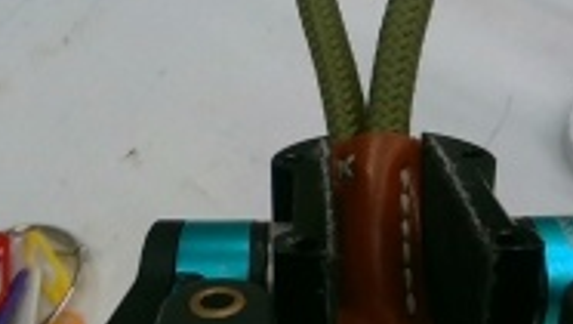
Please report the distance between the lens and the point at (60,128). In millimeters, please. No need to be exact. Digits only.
411
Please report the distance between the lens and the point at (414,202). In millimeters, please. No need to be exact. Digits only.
106
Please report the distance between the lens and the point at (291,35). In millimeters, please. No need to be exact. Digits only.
402
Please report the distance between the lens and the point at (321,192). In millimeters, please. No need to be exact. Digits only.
91
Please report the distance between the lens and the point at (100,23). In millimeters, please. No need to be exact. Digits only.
450
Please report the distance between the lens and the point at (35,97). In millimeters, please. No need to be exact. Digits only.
430
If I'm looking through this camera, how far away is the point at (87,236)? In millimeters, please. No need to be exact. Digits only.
365
